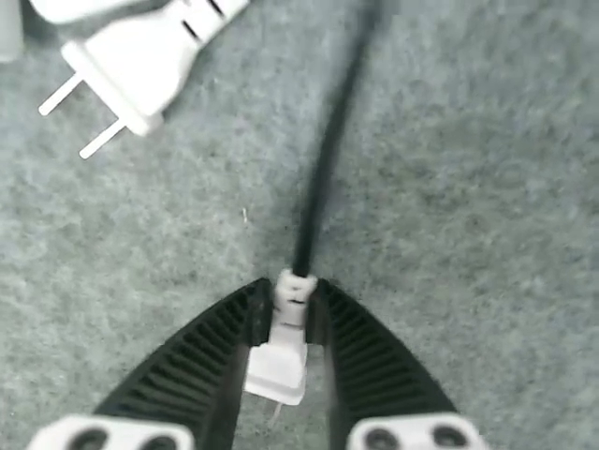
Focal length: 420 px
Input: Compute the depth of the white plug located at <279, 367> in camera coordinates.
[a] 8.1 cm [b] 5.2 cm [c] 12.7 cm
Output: [c]
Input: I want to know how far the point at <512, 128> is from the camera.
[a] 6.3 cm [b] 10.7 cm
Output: [b]
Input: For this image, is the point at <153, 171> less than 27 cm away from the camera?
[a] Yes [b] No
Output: [a]
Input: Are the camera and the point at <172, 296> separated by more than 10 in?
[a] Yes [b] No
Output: [b]
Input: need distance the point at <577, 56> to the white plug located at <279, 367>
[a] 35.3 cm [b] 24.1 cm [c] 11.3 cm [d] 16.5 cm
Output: [c]
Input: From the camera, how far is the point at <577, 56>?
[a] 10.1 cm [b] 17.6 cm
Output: [a]
